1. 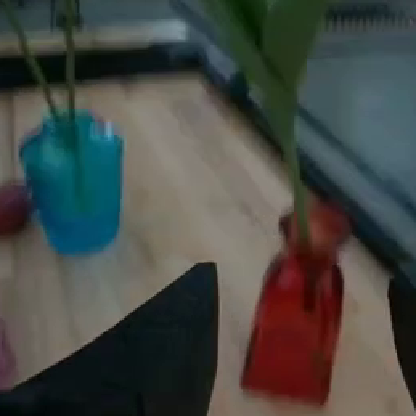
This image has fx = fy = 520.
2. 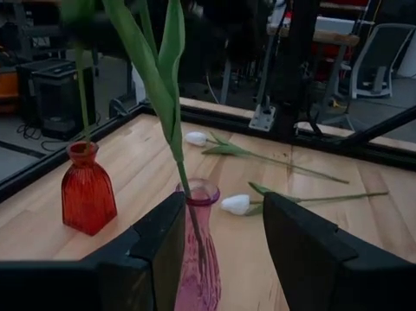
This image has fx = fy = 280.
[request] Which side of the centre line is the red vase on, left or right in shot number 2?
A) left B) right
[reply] A) left
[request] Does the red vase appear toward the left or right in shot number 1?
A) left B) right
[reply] B) right
